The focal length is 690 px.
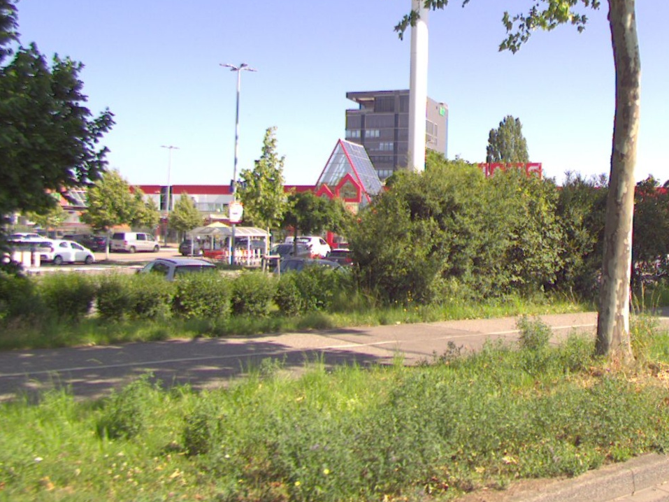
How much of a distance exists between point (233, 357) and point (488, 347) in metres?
3.16

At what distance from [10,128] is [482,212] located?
8693 millimetres

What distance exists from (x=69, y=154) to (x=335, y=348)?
4.84m

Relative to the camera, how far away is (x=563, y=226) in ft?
53.3

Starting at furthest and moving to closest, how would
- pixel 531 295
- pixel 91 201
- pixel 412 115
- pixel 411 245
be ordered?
pixel 91 201 → pixel 412 115 → pixel 531 295 → pixel 411 245

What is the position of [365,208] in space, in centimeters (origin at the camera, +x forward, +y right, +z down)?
(1437, 66, -85)

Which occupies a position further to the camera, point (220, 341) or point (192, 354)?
point (220, 341)

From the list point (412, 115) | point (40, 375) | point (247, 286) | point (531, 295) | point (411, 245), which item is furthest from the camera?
point (412, 115)

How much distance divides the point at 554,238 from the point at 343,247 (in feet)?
17.9

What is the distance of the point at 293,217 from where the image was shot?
1625 inches

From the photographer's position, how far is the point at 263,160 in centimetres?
2090

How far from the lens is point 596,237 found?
16.5 m

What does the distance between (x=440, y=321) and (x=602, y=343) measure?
5.75 metres

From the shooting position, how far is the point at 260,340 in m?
10.4

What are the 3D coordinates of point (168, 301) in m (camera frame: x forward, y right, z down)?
(16.95, -3.75, 1.12)

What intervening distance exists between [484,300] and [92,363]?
886 centimetres

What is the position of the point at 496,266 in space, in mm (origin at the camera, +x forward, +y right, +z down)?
(15093, 3618, 342)

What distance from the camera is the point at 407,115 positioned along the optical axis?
37.5 m

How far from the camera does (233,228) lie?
45.1 m

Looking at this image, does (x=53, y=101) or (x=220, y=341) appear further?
(x=53, y=101)

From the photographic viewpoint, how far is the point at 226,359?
28.5 feet

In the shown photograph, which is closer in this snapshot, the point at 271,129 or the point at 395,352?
the point at 395,352

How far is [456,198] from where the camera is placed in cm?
1407
